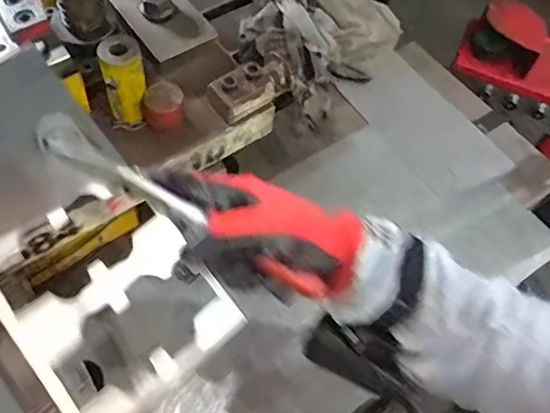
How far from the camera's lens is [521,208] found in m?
0.738

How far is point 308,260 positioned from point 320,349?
76 mm

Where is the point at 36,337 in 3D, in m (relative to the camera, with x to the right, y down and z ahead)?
(-0.147, 0.078, 0.351)

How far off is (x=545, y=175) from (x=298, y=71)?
35.5 cm

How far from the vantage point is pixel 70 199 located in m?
0.380

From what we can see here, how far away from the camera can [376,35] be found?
2.720 ft

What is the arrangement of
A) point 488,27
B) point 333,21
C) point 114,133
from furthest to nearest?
point 488,27
point 333,21
point 114,133

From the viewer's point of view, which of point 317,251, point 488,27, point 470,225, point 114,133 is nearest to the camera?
point 317,251

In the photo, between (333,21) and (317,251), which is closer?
(317,251)

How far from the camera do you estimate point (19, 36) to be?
51.3 cm

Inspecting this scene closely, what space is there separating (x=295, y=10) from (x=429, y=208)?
330 millimetres

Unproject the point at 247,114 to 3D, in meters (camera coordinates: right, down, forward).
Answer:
(-0.029, -0.098, 0.575)

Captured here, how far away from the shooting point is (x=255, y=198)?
388 mm

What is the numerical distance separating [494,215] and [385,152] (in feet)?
0.495

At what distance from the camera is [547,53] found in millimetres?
1108

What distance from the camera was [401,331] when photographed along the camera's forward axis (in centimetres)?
40.7

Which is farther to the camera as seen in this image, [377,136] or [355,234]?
[377,136]

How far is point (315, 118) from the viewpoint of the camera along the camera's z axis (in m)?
0.765

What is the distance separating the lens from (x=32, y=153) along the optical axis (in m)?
0.387

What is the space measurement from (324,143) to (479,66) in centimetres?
60.4

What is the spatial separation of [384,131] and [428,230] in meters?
0.144

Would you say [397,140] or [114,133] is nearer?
[114,133]

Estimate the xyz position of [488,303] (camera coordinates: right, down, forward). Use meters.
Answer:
(0.139, 0.060, 0.395)
